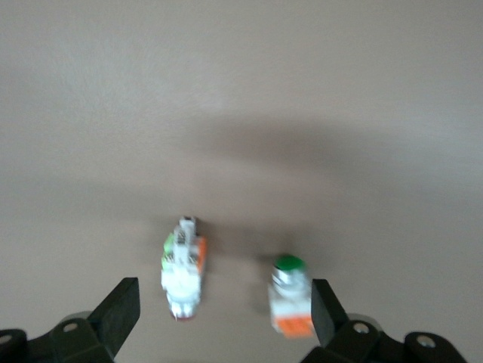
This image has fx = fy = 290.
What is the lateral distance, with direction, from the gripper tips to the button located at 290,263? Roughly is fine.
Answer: Right 5 centimetres.
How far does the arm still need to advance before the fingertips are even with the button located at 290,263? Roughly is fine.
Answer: 9 centimetres.
